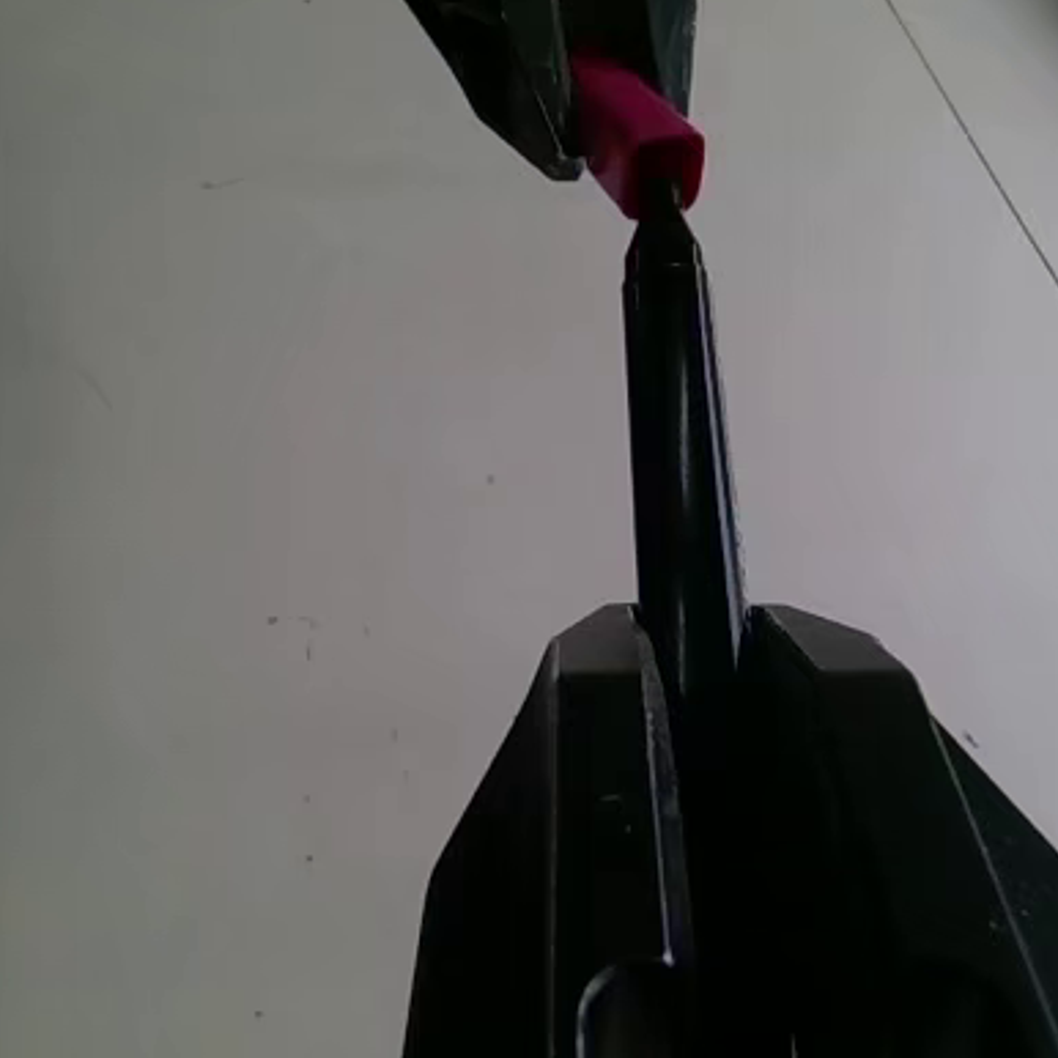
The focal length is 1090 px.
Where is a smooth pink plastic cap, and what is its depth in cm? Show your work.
Location: (640, 141)
Endpoints: (593, 173), (662, 99)
Size in the image = √((662 - 593)² + (173 - 99)²) = 101 px
True size ≈ 1.0 cm
Depth = focal length · true size / size in the image = 1090 · 1.0 / 101 = 10.8 cm
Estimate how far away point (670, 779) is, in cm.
7.0
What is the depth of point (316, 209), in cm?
28.3
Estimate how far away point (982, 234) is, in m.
0.353
